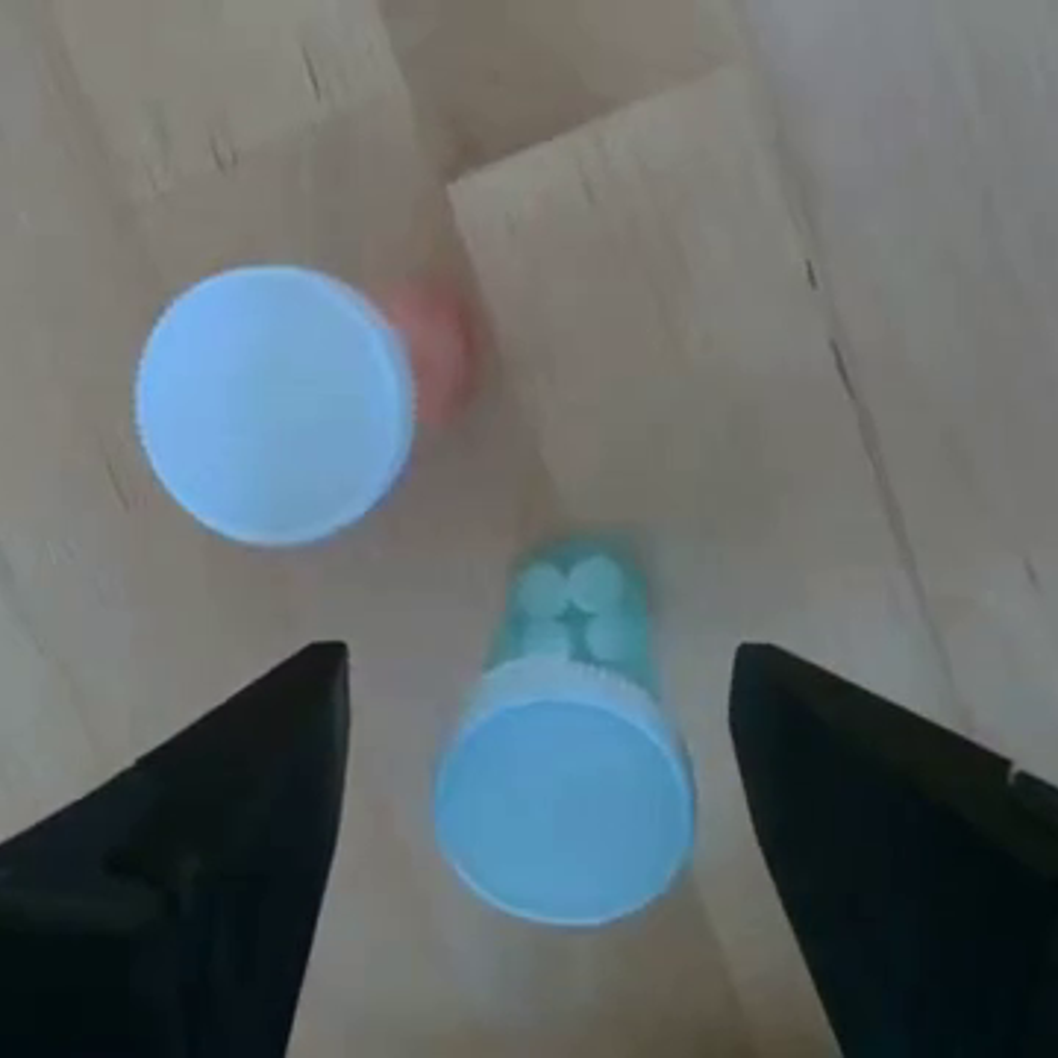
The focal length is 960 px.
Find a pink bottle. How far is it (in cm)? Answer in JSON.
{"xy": [280, 398], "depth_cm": 8.7}
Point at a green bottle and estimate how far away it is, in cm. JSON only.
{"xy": [565, 771], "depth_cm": 9.1}
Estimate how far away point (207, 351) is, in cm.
8.7
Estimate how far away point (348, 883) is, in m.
0.170
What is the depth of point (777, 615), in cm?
14.7
